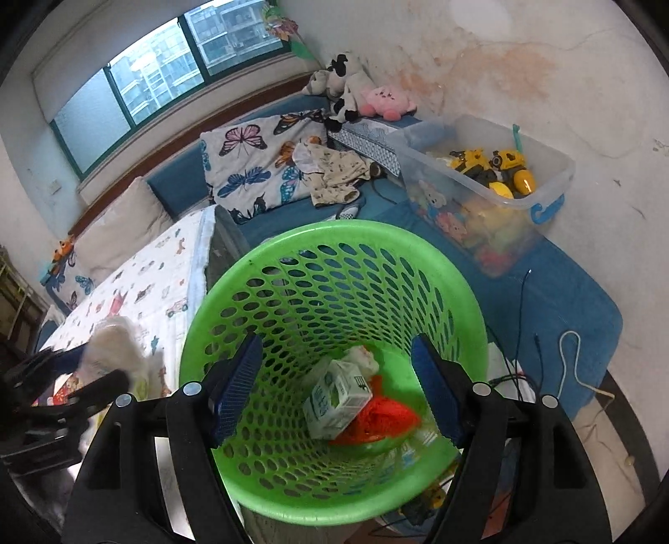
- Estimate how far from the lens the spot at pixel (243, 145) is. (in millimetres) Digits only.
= 986
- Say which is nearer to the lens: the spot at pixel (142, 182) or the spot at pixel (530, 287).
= spot at pixel (530, 287)
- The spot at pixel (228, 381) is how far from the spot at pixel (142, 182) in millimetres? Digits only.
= 1331
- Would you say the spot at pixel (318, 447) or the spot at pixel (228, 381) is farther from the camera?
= spot at pixel (318, 447)
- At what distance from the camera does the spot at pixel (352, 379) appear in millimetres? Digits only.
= 316
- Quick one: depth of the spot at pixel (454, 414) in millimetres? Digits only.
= 65
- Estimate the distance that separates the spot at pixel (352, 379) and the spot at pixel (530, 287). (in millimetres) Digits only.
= 479
